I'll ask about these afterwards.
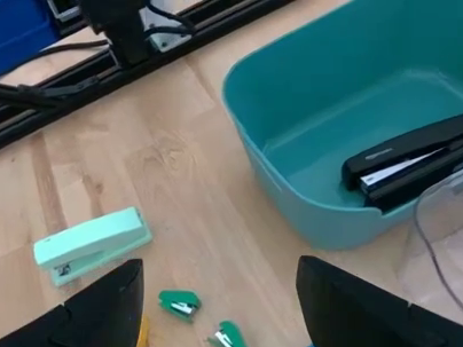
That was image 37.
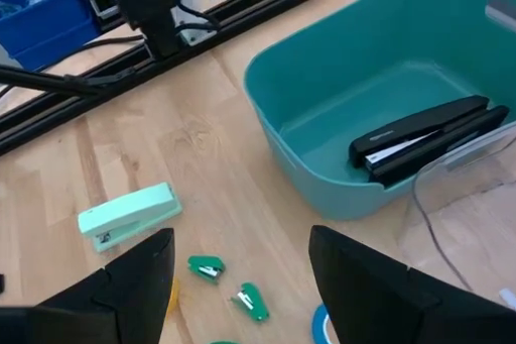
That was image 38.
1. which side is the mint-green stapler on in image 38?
left
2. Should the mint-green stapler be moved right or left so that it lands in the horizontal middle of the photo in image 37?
right
